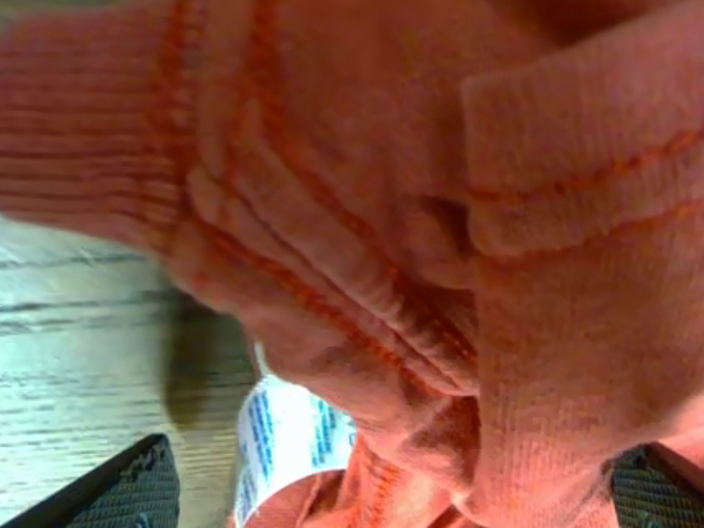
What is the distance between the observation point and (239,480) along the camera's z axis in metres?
0.099

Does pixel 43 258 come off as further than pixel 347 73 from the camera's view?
Yes

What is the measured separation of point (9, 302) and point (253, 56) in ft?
0.206

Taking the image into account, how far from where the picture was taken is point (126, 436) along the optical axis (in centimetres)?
10.3

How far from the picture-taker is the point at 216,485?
114mm

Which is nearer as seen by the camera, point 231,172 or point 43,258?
point 231,172

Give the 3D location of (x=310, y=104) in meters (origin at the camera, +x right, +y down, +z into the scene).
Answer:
(-0.003, -0.014, 0.046)

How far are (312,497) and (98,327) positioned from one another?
51 mm

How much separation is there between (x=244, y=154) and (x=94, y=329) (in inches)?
2.26

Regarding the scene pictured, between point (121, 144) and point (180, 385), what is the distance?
62 mm

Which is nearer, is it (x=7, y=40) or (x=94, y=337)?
(x=7, y=40)

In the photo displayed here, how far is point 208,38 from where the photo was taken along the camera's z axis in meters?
0.045

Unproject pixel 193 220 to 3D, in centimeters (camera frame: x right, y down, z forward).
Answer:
(-1.3, -0.4, 4.7)

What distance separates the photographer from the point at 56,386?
94 millimetres

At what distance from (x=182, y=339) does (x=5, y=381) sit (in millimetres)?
29

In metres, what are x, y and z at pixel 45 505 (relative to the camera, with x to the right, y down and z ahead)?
(-0.039, 0.031, 0.071)

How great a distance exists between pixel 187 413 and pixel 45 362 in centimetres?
2.5

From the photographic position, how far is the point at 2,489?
106 millimetres

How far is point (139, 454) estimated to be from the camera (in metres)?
0.087

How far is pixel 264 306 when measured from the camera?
0.166 feet

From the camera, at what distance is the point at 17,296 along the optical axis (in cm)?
8.4
